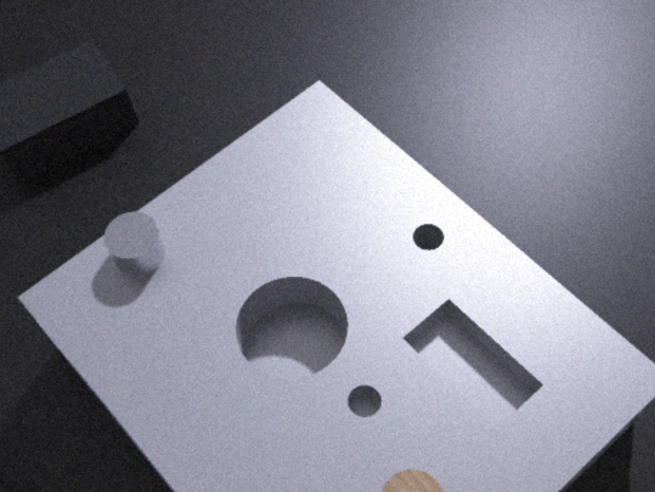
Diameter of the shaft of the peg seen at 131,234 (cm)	1.8
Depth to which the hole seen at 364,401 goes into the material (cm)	0.9
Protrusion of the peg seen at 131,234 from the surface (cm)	1.1
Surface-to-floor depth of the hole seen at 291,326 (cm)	2.0
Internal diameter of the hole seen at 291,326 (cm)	3.7
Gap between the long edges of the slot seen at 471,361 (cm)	2.1
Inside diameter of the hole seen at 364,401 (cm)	1.1
